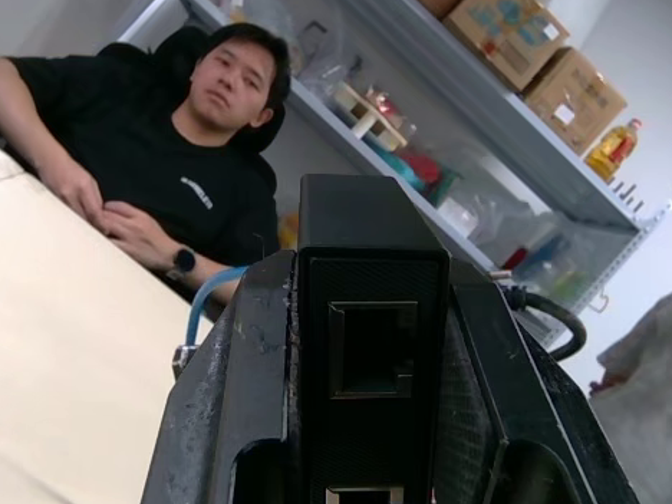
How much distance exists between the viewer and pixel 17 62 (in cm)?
92.2

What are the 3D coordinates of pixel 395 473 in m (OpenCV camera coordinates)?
(0.008, 0.032, 0.084)

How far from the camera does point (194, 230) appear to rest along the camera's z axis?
104.2 centimetres

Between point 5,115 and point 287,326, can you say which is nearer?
point 287,326

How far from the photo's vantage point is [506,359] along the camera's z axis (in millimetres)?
69

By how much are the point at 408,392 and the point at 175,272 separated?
3.094ft

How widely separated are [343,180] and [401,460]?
2.00 inches

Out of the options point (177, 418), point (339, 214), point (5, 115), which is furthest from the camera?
point (5, 115)

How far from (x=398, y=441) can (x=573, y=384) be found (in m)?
0.026

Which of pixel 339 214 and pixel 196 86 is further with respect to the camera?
pixel 196 86

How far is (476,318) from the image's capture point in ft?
0.252

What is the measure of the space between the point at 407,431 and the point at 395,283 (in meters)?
0.022

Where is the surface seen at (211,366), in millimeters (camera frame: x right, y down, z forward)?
(-15, 14, 69)

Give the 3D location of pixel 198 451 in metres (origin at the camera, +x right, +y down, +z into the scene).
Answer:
(-0.015, 0.021, 0.061)

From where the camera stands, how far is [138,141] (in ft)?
3.359

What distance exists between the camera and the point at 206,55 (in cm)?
113.6

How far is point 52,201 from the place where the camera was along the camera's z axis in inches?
23.80

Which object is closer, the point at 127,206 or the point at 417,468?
the point at 417,468

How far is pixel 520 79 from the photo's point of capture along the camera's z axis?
1.604 meters

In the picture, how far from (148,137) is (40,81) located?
0.205m

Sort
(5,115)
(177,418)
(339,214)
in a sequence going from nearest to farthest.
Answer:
(177,418)
(339,214)
(5,115)

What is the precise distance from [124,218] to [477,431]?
0.927 meters

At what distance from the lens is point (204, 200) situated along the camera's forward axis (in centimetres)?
107.3
